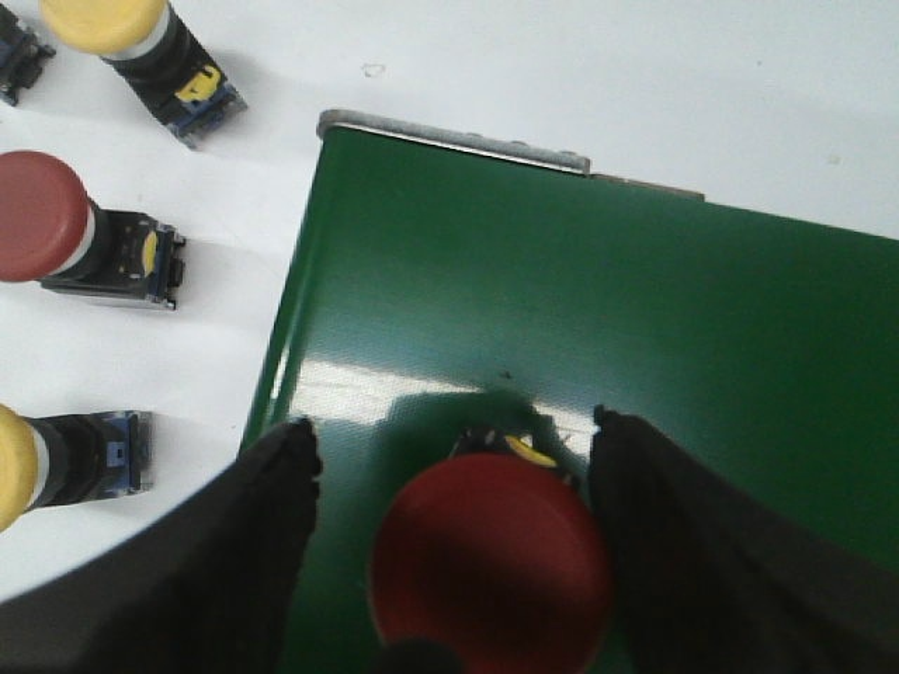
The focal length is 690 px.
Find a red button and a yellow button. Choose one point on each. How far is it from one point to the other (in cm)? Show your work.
Red button: pixel (45, 207), depth ≈ 19.3 cm
Yellow button: pixel (94, 27), depth ≈ 20.4 cm
Gap in the image plane ≈ 5.5 cm
Depth gap = 20.4 − 19.3 = 1.1 cm
Total distance = √(gap in the image plane² + depth gap²) = √(5.5² + 1.1²) = 5.6 cm
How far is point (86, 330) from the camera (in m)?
0.264
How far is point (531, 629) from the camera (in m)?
0.099
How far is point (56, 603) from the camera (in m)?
0.068
